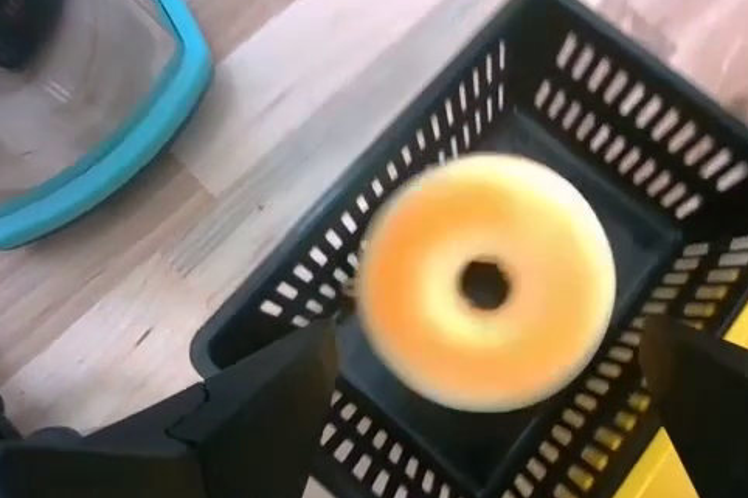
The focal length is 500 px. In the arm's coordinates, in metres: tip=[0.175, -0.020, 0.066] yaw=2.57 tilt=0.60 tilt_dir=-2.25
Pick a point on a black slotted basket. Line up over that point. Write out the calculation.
Black slotted basket: pixel (692, 185)
Spot straight below the gripper: (461, 355)
Error right in the image ≈ 0.081 m
Error up in the image ≈ 0.058 m
Image right, in the arm's axes = (cos(yaw), sin(yaw)) = (cos(2.57), sin(2.57)) = (-0.841, 0.541)
Image up, in the arm's axes = (-sin(yaw), cos(yaw)) = (-0.541, -0.841)
Move = error right × image right + error up × image up = 0.081 × (-0.841, 0.541) + 0.058 × (-0.541, -0.841) = (-0.099, -0.005) m
Goal = tip + move = (0.175, -0.020) + (-0.099, -0.005) = (0.076, -0.025) m
Distance to move = √((-0.099)² + (-0.005)²) = 0.099 m
Lined up before moving (within 0.02 m)? 0.099 ≥ 0.02, so no
